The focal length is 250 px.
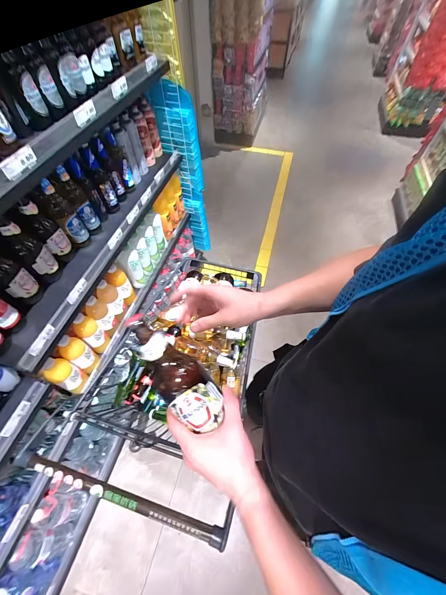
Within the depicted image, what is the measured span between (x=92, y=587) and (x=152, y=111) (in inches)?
81.05

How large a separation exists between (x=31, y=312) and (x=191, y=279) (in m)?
0.525

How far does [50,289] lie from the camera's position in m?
0.813

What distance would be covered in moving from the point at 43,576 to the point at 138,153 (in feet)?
5.519

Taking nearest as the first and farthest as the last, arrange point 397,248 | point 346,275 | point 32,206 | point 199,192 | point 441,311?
point 441,311
point 397,248
point 346,275
point 32,206
point 199,192

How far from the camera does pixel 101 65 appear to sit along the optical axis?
79.4cm

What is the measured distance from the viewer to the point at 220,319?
40.8 centimetres

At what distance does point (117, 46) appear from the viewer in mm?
871

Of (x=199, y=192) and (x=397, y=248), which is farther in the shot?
(x=199, y=192)

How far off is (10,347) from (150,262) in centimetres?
67.6

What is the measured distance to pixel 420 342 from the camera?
0.659 feet

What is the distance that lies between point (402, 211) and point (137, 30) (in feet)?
7.335

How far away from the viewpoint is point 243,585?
1.084m

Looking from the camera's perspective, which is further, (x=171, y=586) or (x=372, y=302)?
(x=171, y=586)

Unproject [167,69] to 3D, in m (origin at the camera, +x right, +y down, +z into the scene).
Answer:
(-0.229, -0.935, 1.032)

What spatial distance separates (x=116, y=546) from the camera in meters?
1.127

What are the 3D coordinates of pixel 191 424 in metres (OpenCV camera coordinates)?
(-0.043, 0.177, 0.351)

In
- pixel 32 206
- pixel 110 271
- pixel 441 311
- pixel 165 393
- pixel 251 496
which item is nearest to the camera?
pixel 441 311

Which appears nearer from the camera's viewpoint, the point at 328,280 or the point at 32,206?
the point at 328,280

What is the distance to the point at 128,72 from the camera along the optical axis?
931 millimetres

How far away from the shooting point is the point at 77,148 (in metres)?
0.843

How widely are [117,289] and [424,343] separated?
3.508 ft

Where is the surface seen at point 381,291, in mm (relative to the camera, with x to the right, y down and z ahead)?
(157, -6, 249)
